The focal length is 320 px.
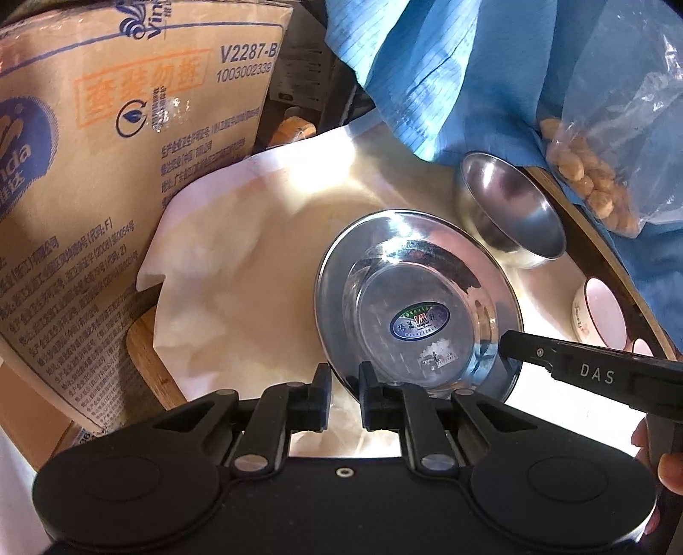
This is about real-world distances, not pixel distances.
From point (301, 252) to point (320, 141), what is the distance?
0.288ft

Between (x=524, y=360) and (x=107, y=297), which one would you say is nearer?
(x=107, y=297)

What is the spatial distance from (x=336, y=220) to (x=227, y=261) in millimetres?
94

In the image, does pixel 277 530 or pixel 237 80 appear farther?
pixel 237 80

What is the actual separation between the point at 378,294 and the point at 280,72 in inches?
12.36

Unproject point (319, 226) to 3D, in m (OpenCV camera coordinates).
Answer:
(-0.017, -0.049, 0.229)

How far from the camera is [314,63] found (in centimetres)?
28.2

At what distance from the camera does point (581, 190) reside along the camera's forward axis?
0.814ft

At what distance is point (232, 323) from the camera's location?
0.18 m

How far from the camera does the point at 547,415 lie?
0.698ft

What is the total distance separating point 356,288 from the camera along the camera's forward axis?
0.18m

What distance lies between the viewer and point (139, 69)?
0.253ft

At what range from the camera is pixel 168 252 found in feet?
0.46

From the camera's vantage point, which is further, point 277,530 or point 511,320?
point 511,320

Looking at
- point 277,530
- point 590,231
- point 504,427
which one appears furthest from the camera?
point 590,231

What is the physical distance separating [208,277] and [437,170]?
9.84 inches

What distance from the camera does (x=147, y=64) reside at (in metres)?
0.08

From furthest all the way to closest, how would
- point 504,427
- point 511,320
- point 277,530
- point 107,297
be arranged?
point 511,320
point 107,297
point 504,427
point 277,530

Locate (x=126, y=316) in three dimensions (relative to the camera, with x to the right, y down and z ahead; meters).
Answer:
(-0.127, 0.014, 0.154)

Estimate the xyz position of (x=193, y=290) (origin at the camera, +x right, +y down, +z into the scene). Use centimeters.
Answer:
(-8.0, -0.2, 15.6)

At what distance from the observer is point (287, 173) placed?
210 millimetres

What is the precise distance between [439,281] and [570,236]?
218mm
